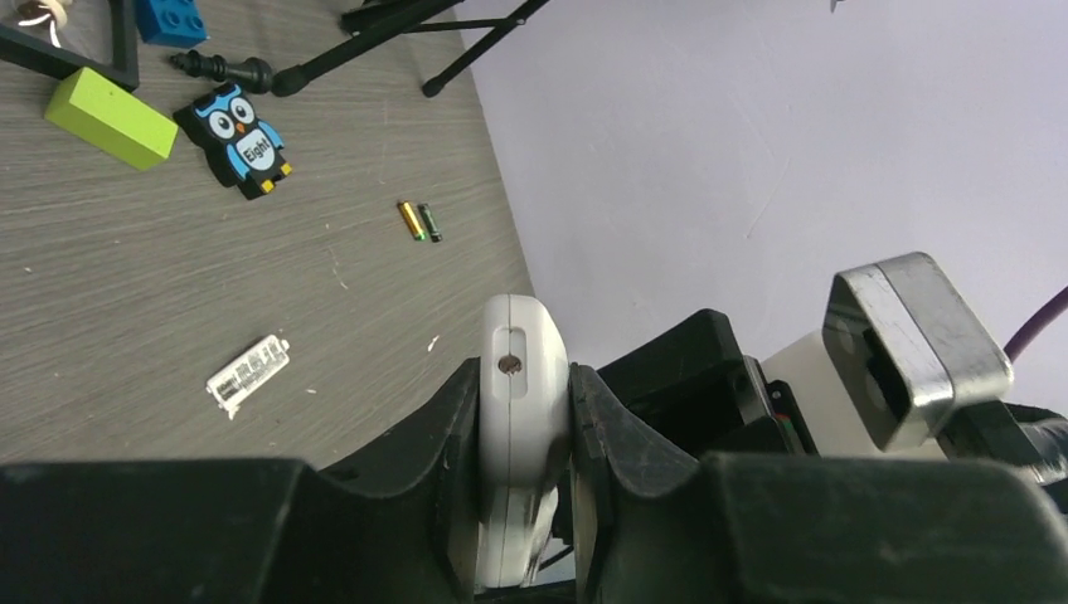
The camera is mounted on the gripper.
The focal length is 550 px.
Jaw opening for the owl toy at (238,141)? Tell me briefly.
5cm or so.
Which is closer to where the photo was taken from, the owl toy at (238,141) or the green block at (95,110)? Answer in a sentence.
The green block is nearer the lens.
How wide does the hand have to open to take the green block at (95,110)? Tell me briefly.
Roughly 3cm.
